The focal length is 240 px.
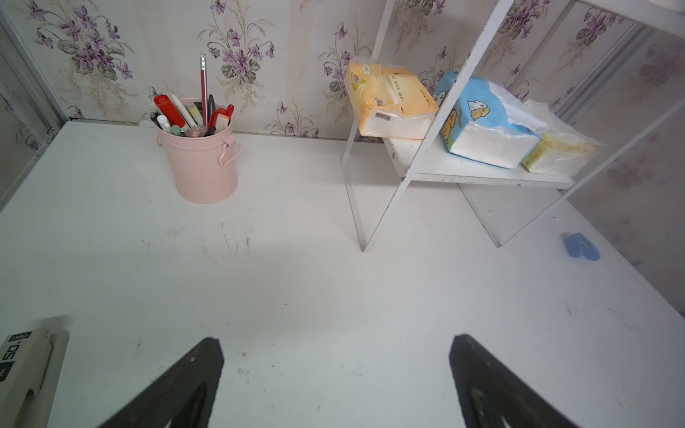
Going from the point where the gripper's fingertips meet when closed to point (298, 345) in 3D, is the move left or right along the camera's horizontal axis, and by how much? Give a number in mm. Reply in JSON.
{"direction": "left", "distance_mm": 48}

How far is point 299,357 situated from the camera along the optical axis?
283 millimetres

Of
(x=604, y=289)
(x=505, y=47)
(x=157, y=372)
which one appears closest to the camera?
(x=157, y=372)

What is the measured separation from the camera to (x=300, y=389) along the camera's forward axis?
264 millimetres

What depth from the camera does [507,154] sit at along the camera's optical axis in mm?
309

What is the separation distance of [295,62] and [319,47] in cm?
5.2

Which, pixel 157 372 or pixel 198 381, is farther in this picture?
pixel 157 372

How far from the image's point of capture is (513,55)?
1.825 ft

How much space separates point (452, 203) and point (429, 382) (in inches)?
13.46

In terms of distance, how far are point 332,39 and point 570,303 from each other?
0.627 meters

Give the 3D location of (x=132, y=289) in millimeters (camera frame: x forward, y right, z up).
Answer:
(288, -247, -88)

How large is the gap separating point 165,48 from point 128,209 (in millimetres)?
258

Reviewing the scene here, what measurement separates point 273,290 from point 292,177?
0.706ft

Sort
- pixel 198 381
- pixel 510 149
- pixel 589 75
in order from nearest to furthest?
1. pixel 198 381
2. pixel 510 149
3. pixel 589 75

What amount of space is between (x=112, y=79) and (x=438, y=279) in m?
0.643

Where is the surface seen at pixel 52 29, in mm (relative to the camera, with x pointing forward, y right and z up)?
(353, -421, 252)

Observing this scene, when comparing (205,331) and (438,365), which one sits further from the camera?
(438,365)

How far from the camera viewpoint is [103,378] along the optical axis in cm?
23.5

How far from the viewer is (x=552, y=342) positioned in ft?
1.218

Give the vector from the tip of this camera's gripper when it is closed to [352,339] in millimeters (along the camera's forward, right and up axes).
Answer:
(213, 18, -103)

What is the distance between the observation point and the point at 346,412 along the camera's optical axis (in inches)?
10.28

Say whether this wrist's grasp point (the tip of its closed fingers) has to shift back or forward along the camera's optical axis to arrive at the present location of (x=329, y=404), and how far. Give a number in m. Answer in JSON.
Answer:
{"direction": "forward", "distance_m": 0.167}

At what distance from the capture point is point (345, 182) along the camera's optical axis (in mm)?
487

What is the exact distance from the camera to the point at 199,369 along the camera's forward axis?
0.081 m

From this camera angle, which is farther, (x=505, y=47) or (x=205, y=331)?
(x=505, y=47)

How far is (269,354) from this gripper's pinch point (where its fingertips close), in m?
0.225

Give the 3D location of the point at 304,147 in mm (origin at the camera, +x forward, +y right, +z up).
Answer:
(532, -75, 132)
